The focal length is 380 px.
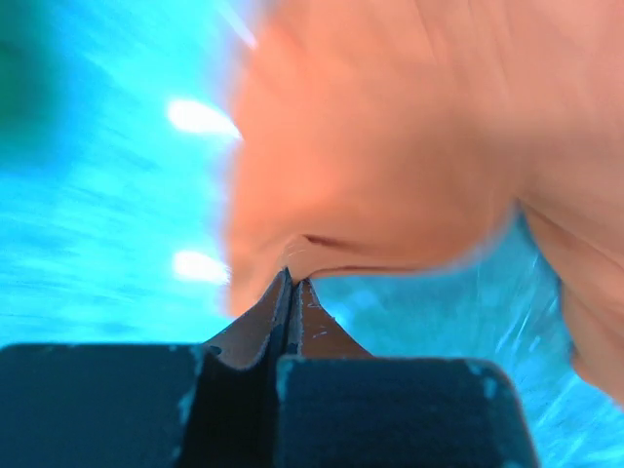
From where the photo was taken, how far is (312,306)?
0.107 metres

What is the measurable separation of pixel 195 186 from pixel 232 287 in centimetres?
6.5

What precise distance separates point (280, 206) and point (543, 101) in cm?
14.4

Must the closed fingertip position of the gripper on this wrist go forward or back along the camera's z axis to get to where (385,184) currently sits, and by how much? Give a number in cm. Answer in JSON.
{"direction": "forward", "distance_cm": 5.6}

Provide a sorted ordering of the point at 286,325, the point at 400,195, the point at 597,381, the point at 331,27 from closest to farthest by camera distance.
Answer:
the point at 286,325 < the point at 331,27 < the point at 400,195 < the point at 597,381

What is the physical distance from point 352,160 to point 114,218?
0.146 meters

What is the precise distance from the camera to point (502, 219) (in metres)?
0.213

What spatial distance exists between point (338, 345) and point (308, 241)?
0.453 feet

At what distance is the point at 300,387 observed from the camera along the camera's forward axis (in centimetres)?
3.2

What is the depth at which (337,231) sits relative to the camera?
21.3cm

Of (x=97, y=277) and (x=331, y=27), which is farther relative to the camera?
(x=97, y=277)

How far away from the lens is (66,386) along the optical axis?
1.25 inches

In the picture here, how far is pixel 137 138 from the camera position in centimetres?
21.2

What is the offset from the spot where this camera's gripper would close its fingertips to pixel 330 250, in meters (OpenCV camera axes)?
(0.017, -0.010, 0.071)

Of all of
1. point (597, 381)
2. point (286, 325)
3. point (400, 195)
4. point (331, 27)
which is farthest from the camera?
point (597, 381)

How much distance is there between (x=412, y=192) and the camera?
0.207 m

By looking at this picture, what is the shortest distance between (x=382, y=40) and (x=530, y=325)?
0.611 feet

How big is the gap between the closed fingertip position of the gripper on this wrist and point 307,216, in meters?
0.070

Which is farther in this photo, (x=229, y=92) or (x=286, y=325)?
(x=229, y=92)

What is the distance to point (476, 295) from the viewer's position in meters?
0.228

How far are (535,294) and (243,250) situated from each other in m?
0.177

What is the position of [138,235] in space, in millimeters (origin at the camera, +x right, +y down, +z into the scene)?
(-104, -1, 231)

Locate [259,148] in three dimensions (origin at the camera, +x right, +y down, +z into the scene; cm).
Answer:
(-2.8, -4.8, 21.0)

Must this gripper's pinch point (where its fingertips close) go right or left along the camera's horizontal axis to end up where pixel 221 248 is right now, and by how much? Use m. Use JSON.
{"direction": "left", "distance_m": 0.048}

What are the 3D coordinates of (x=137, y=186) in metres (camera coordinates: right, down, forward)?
(-0.101, -0.029, 0.221)

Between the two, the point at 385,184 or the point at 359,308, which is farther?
the point at 359,308

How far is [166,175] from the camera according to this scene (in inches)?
8.61
